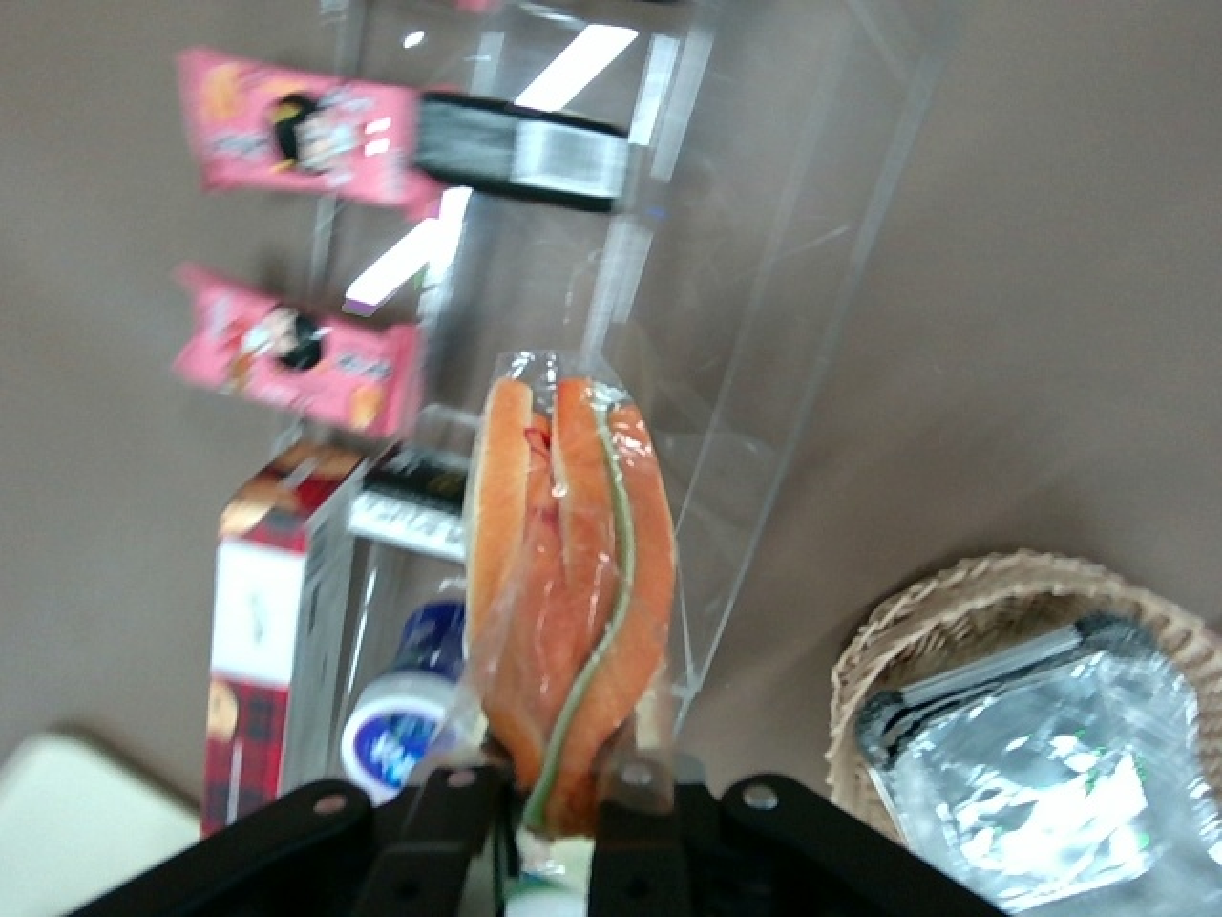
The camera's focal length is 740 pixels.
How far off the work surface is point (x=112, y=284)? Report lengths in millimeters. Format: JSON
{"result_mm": 0}
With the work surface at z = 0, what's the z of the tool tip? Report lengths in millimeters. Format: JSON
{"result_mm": 277}
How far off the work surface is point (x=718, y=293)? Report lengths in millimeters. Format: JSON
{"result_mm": 0}
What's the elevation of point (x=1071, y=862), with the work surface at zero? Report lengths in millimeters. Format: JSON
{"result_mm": 51}
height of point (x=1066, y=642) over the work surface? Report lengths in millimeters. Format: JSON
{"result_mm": 73}
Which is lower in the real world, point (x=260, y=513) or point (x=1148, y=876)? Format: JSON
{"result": "point (x=1148, y=876)"}
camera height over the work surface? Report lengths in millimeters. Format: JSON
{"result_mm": 404}
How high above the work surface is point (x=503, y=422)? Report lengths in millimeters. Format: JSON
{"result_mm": 259}
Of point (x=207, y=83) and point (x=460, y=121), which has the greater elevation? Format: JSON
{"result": "point (x=460, y=121)"}
